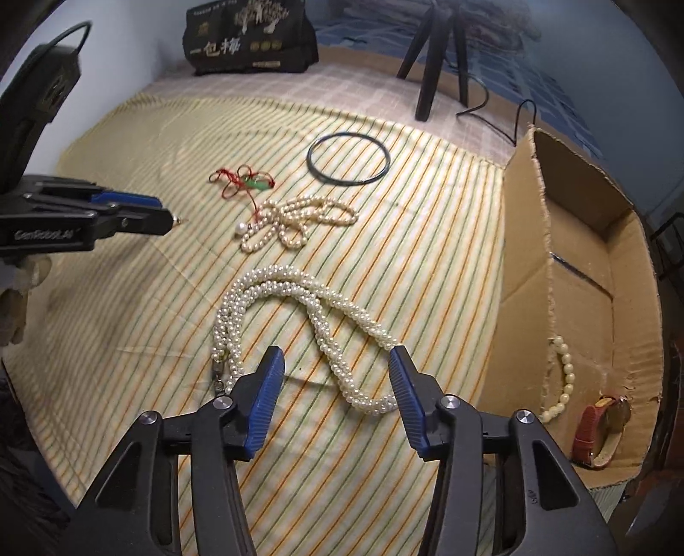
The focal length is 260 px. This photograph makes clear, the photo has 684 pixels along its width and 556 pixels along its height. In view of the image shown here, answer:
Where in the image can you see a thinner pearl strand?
(295,220)

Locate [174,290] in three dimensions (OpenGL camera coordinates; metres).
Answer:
(-0.108, -0.004, -0.153)

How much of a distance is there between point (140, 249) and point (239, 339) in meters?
0.12

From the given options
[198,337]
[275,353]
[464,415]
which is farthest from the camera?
[198,337]

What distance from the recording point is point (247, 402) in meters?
0.08

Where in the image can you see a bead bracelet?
[560,380]

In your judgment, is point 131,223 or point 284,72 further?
point 284,72

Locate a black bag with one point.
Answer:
(252, 38)

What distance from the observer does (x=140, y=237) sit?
0.558 feet

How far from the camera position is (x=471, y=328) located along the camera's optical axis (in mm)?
146

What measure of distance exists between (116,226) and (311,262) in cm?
12.5

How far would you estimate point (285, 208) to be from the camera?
17.5 centimetres

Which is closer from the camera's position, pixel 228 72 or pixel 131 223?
pixel 131 223

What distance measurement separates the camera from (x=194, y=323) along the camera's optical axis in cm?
14.4

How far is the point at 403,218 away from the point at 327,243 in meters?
0.06

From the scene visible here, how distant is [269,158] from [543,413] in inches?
9.68

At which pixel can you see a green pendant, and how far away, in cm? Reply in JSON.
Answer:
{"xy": [248, 182], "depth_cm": 18.8}

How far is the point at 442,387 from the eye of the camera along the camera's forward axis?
0.13 meters

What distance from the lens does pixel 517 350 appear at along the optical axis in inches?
4.15

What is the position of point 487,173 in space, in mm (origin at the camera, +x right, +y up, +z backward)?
(144, 105, -204)

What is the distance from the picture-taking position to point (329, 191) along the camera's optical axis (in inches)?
7.35

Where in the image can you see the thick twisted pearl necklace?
[308, 299]

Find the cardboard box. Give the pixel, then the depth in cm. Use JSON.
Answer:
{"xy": [530, 239], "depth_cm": 12.1}
